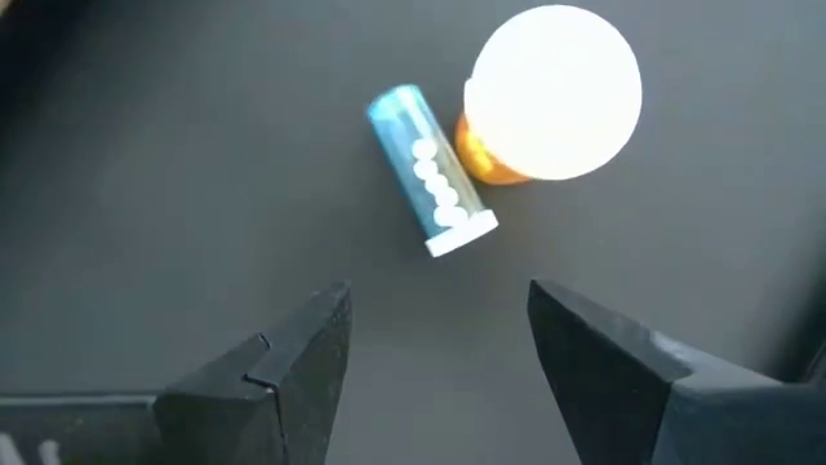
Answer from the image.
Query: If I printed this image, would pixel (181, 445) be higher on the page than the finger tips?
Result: No.
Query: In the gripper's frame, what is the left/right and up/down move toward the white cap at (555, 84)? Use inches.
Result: Shift 1.0 inches right and 2.1 inches up.
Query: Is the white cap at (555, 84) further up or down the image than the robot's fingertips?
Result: In the image, the white cap at (555, 84) appears further up.
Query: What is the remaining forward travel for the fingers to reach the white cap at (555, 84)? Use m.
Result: Looks like 0.018 meters.
